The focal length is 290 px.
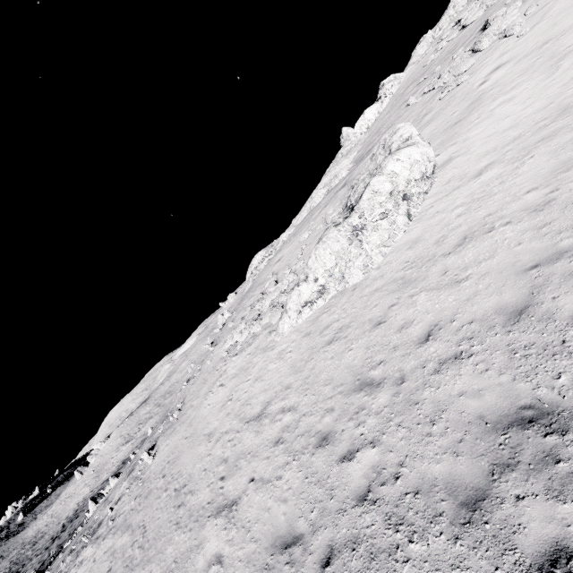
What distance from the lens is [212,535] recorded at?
8.77 metres

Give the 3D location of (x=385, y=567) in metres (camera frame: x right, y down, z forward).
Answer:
(1.68, 4.76, 4.86)

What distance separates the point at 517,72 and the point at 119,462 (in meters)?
83.1

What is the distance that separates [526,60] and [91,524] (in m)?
39.6

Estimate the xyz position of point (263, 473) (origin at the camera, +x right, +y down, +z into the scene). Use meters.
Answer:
(-0.72, 5.89, 9.05)

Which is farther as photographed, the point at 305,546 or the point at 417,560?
the point at 305,546

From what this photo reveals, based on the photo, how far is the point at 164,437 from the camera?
19.3 m

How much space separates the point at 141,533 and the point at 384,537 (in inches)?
490

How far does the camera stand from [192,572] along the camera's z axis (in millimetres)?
8312

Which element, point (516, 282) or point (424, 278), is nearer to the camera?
point (516, 282)

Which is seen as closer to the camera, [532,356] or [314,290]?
[532,356]

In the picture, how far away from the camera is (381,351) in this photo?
29.4 ft

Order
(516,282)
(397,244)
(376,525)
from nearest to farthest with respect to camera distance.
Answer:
(376,525) < (516,282) < (397,244)

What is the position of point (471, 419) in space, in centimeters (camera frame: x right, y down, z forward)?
(360, 259, 559)

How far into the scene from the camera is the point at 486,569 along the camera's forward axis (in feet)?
12.9

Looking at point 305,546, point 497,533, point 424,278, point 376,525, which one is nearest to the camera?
point 497,533

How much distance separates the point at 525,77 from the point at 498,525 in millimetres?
19228

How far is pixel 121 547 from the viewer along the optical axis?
12.9 m

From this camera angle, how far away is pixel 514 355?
5855 millimetres

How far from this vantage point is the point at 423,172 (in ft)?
43.2

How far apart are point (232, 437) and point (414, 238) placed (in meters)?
11.4

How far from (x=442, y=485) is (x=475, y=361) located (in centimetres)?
269

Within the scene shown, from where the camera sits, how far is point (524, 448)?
463 centimetres
